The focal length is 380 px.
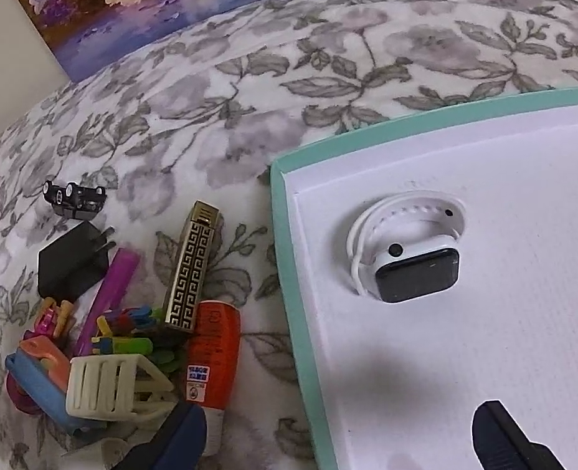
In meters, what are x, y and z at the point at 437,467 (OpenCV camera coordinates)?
(0.061, 0.096, 0.129)

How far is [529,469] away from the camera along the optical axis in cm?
6.0

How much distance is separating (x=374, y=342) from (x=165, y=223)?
15.9cm

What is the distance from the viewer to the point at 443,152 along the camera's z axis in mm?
204

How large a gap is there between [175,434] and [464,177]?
0.604 ft

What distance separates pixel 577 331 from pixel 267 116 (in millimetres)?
229

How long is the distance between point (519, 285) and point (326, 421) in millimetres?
109

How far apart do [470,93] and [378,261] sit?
156 mm

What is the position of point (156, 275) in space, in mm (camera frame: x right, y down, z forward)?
(-84, 23, 230)

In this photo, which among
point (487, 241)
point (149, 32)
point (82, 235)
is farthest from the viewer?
point (149, 32)

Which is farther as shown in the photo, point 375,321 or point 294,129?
point 294,129

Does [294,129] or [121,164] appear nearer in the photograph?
[294,129]

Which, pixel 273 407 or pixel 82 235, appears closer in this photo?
pixel 273 407

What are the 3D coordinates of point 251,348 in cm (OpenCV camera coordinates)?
(-1.9, 5.6, 18.6)

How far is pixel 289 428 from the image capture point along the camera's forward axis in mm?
161

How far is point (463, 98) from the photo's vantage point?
0.223 m

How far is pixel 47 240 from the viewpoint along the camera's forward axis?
11.74 inches

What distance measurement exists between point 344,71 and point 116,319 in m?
0.225

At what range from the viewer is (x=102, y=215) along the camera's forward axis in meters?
0.280

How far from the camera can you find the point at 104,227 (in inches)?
10.69

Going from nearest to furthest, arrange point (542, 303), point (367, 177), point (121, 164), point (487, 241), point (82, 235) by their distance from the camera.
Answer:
point (542, 303) < point (487, 241) < point (367, 177) < point (82, 235) < point (121, 164)

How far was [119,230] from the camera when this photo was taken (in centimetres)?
26.4

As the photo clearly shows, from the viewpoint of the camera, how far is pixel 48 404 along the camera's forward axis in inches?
6.46
